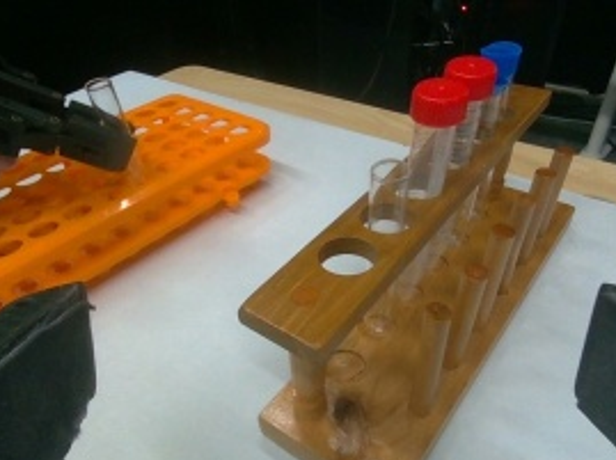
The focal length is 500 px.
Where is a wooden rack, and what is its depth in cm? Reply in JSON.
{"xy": [360, 413], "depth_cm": 21.8}
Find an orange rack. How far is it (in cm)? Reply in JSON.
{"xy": [35, 232], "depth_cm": 29.1}
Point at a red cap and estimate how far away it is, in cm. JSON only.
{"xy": [440, 97], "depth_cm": 18.3}
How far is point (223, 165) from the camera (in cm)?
35.0
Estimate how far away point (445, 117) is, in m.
0.185
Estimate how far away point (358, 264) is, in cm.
31.7
